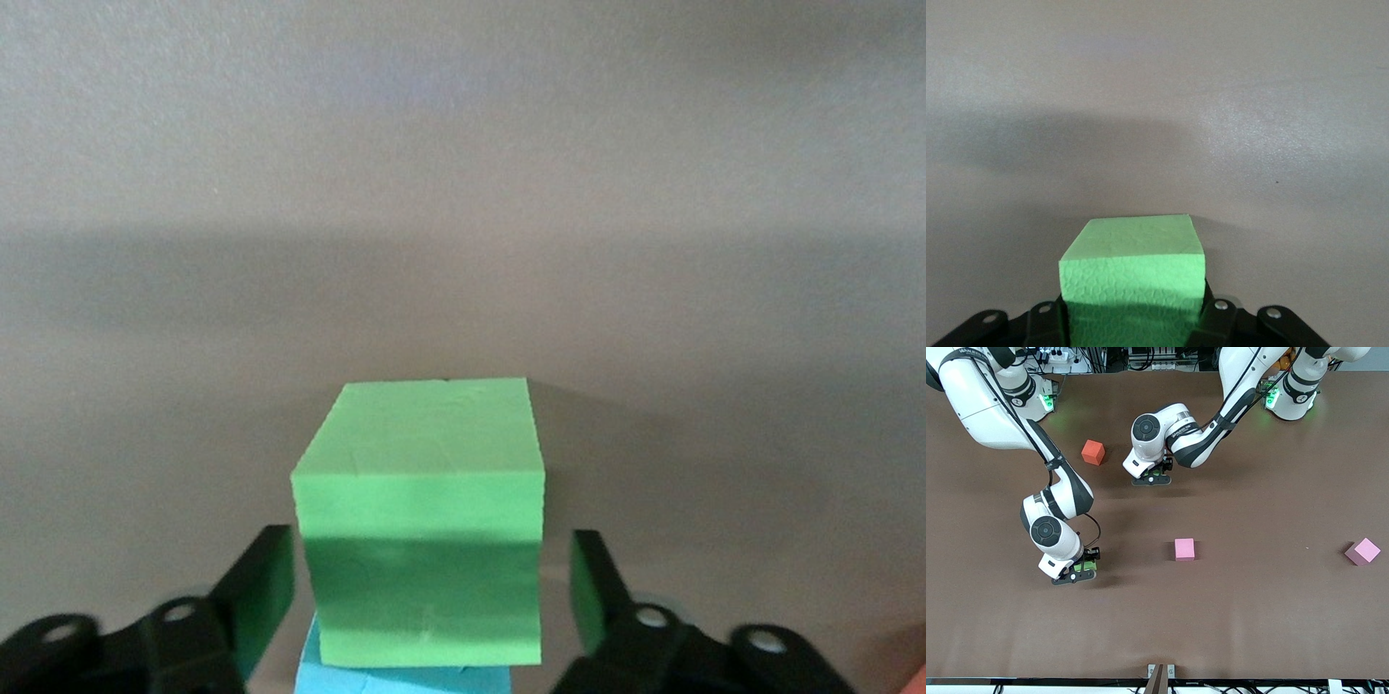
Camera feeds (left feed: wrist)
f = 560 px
<question>i need the depth for point [837, 301]
Options: 17.4 inches | 10.9 inches | 6.8 inches</question>
<answer>6.8 inches</answer>
<question>Is the separation between point [747, 437] and the camera under 3.4 inches?
Options: Yes | No</question>
<answer>No</answer>
<question>What's the depth of point [607, 201] in this frame?
Options: 6.4 inches | 18.2 inches | 12.9 inches | 9.1 inches</question>
<answer>6.4 inches</answer>
<question>Measure how far point [428, 60] and point [527, 49] are from each other.
Options: 1.1 inches | 3.7 inches | 2.0 inches</question>
<answer>1.1 inches</answer>
